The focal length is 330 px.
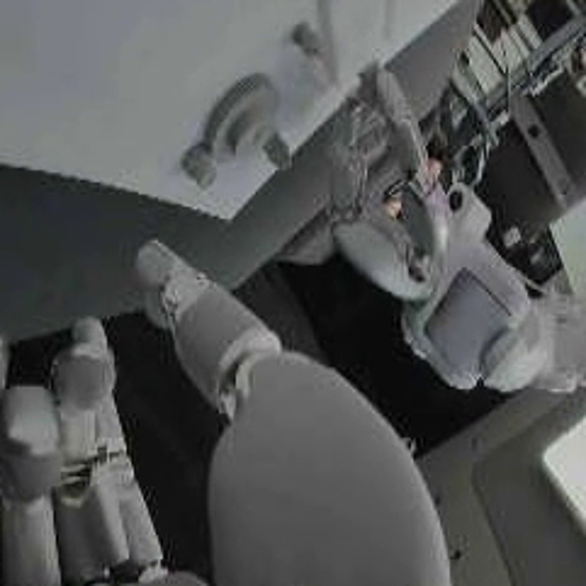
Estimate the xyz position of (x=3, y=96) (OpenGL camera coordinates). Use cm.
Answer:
(-9.8, 6.9, -8.5)

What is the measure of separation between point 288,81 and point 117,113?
0.14 metres

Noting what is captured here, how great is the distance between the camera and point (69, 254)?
200 mm

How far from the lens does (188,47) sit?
0.491ft

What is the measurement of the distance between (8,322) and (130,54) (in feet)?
0.62

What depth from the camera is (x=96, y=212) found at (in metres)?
0.19

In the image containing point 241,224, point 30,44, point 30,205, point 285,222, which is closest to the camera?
point 30,44

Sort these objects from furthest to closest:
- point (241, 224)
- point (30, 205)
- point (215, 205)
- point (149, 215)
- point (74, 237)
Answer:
point (241, 224) > point (215, 205) > point (149, 215) > point (74, 237) > point (30, 205)

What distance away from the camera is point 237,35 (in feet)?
0.55

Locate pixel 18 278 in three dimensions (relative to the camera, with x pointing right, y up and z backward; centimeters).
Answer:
(-17.7, 1.7, -16.6)

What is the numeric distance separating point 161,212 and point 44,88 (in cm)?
17.0

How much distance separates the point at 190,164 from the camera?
22.0cm

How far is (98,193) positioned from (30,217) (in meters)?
0.05

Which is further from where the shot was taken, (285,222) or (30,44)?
(285,222)

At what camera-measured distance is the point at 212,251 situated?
0.46 m

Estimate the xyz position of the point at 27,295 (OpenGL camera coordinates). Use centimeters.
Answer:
(-19.0, 0.8, -18.8)

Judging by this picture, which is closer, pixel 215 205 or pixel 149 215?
pixel 149 215

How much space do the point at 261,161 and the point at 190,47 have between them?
0.19m

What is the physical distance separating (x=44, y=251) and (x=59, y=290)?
0.06m

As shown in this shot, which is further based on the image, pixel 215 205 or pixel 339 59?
pixel 215 205

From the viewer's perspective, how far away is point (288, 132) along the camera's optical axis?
32.3 cm

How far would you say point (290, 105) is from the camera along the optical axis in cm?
28.2

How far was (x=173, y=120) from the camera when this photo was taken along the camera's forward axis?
184 millimetres
